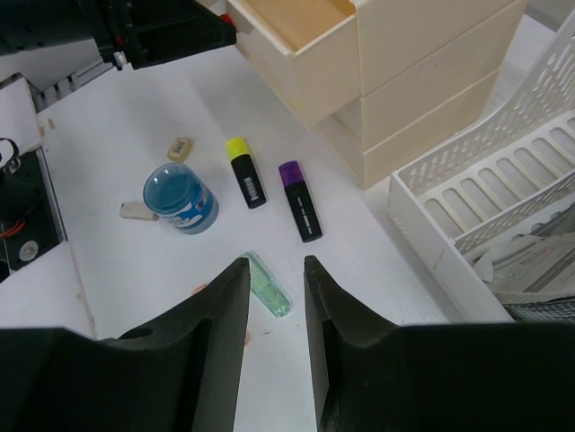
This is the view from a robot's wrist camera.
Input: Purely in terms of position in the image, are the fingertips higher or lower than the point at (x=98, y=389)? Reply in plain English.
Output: In the image, the fingertips appear higher than the point at (x=98, y=389).
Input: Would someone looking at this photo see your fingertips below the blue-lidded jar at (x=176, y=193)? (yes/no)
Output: Yes.
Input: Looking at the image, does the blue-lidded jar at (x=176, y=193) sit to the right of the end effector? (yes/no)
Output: no
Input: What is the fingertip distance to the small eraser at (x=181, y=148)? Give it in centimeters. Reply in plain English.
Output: The distance separating the small eraser at (x=181, y=148) from the fingertips is 39.3 centimeters.
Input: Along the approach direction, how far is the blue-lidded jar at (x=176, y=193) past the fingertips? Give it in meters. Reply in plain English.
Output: Only counting the approach direction, the blue-lidded jar at (x=176, y=193) is forward of the fingertip plane by 0.193 meters.
